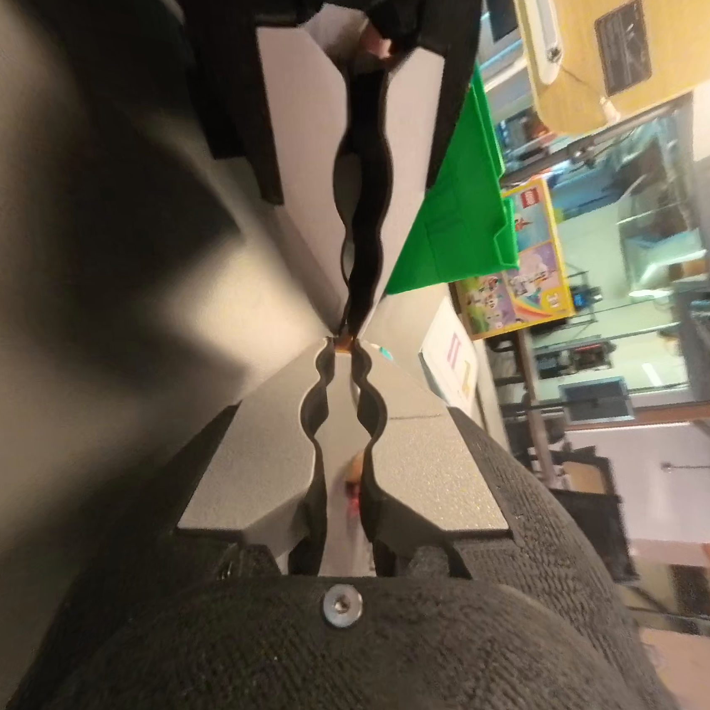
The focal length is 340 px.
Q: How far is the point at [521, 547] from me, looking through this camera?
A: It's about 61 mm away.
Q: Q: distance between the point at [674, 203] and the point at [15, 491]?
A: Roughly 6722 mm in a straight line.
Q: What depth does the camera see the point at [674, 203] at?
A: I'd say 4771 mm.
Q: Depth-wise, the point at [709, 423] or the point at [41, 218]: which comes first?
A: Closer: the point at [41, 218]
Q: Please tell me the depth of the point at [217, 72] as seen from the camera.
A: Depth: 88 mm.
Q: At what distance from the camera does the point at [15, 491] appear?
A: About 76 mm.
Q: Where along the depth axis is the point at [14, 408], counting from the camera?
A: It's 80 mm away.
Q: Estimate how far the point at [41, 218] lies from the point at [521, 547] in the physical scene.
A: I get 144 mm.
